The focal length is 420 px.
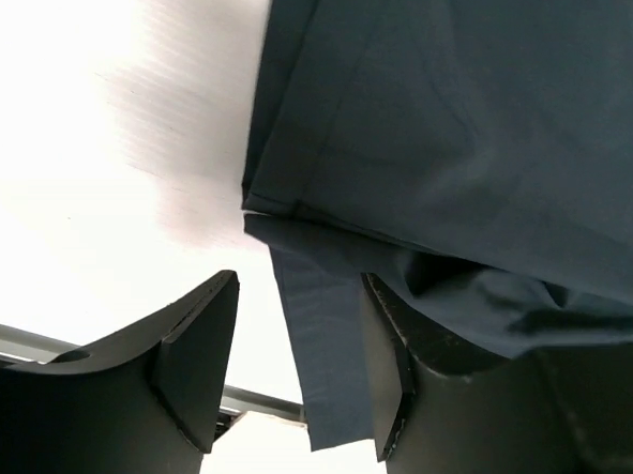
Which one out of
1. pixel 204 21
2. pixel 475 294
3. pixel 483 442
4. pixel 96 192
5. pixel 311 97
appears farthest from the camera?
pixel 475 294

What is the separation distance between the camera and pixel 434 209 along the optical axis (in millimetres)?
195

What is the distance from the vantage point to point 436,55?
0.145 metres

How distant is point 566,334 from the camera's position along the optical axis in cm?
24.2

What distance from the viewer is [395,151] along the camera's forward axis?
0.175m

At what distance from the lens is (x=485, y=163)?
178 mm

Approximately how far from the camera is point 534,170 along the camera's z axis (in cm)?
18.2

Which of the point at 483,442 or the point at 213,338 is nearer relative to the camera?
the point at 483,442

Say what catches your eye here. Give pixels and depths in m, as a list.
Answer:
- hem (325, 401): 0.321 m

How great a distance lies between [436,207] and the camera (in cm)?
19.4

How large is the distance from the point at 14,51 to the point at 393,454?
0.176m

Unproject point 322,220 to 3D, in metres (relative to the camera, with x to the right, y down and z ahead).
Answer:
(0.003, -0.008, 0.202)

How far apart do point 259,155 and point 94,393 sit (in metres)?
0.134

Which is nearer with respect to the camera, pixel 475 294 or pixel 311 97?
pixel 311 97

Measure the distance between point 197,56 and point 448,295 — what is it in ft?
0.537

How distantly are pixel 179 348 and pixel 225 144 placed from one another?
0.106 m

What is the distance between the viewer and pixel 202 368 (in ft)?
0.350

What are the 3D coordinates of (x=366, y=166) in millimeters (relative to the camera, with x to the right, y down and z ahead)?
(22, -30, 181)
